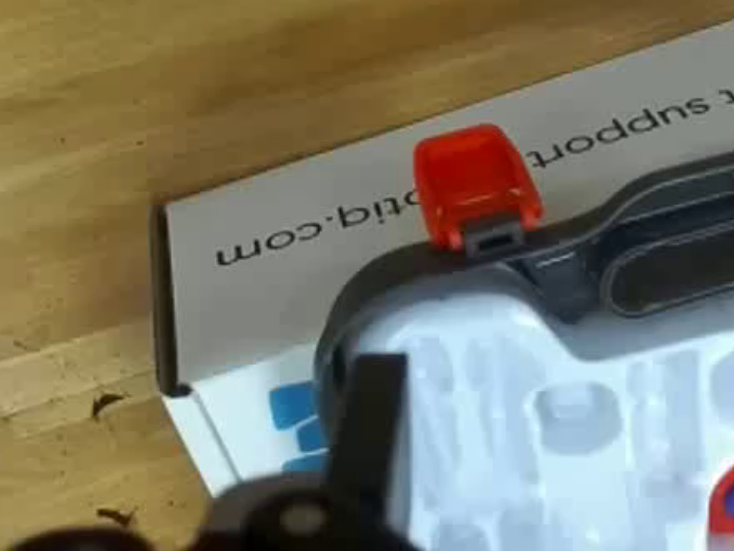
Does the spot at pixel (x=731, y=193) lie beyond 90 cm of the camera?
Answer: nope
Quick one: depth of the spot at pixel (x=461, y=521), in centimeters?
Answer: I'd estimate 40.7 cm.
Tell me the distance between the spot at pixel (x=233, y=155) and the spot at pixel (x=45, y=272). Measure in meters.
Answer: roughly 0.090 m
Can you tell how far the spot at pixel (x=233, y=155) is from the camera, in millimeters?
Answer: The camera is 487 mm from the spot at pixel (x=233, y=155).
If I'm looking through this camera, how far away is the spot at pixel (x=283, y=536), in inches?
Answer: About 4.5 in.
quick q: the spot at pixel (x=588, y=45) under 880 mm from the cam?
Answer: yep
